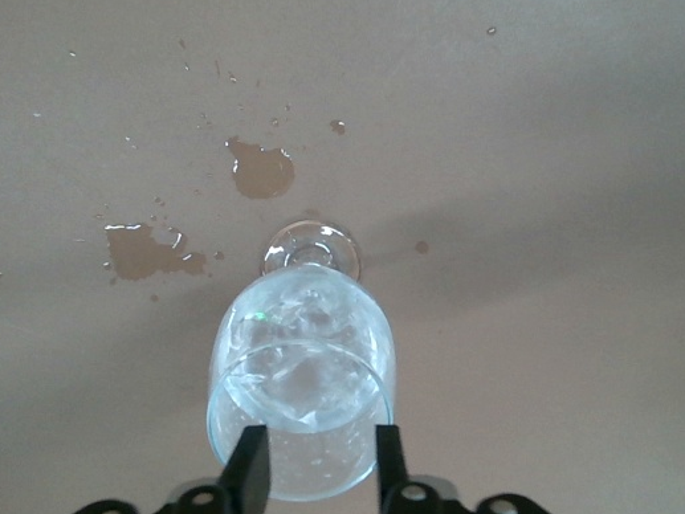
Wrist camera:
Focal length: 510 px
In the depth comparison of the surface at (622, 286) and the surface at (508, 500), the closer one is the surface at (508, 500).
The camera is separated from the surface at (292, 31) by 12.7 inches.
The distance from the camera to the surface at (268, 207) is 13.8 inches.
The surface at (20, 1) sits 12.4 inches from the camera.
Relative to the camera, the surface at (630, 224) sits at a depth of 14.2 inches.
